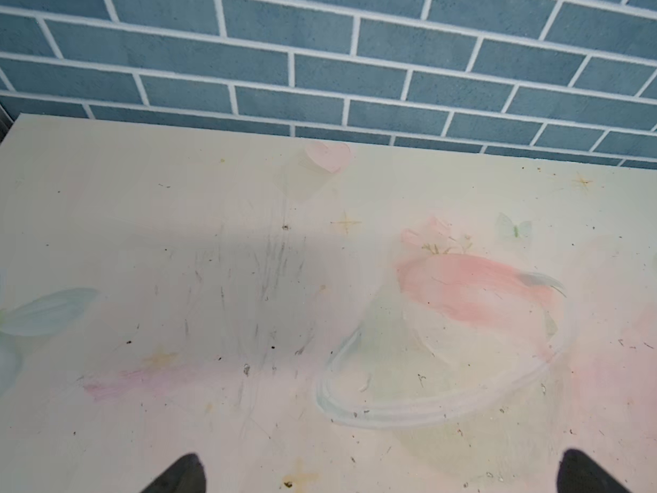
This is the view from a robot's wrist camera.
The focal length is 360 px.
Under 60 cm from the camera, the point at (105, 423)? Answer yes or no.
Yes.
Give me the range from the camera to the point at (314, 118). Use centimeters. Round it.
Approx. 44 cm.
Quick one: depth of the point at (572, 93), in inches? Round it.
Approx. 16 in.
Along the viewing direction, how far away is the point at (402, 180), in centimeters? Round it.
Approx. 42 cm.
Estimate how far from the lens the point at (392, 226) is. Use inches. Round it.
Approx. 15 in.
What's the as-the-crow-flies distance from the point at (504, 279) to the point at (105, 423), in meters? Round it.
Approx. 0.36 m.
